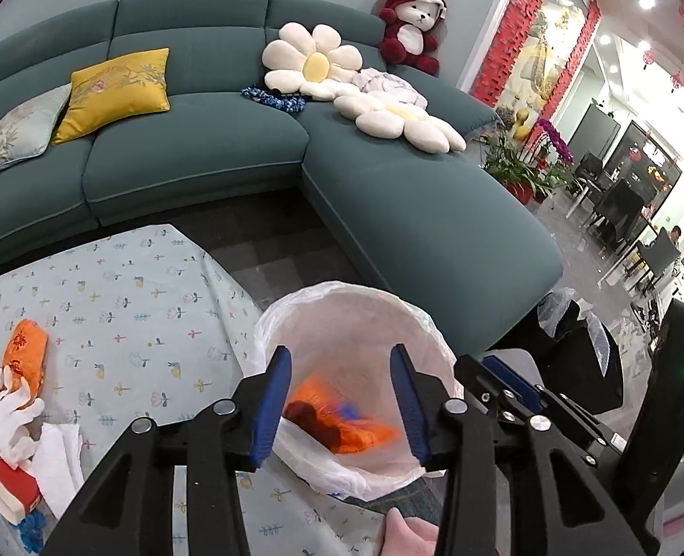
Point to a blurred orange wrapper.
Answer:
(338, 418)

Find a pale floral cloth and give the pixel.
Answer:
[140, 309]

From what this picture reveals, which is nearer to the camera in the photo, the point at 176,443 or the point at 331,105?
the point at 176,443

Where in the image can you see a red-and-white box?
[8, 484]

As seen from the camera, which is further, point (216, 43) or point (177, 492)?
point (216, 43)

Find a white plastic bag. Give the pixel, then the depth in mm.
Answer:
[291,314], 329 mm

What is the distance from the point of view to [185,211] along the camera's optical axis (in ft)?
3.255

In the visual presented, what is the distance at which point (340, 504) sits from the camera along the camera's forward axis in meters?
0.337

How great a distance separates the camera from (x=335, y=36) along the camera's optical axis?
1.058 meters

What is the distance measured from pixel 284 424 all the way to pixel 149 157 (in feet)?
2.408

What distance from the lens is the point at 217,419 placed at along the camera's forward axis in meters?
0.070

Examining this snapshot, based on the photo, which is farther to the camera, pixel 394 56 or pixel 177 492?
pixel 394 56

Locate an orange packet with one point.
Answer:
[27,351]

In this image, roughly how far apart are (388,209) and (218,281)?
0.414 meters

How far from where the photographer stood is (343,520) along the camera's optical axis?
287 mm

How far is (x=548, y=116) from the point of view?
1.924 meters

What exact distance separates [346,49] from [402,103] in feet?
1.398

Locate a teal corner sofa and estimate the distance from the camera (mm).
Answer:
(386, 195), 678 mm

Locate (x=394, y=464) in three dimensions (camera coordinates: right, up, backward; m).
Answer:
(0.062, -0.218, -0.285)

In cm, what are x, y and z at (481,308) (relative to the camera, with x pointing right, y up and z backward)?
(28.8, -6.2, -55.3)

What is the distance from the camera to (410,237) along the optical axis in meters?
0.618

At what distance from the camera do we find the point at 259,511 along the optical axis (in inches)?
7.89

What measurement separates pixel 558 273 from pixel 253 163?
107.9 centimetres
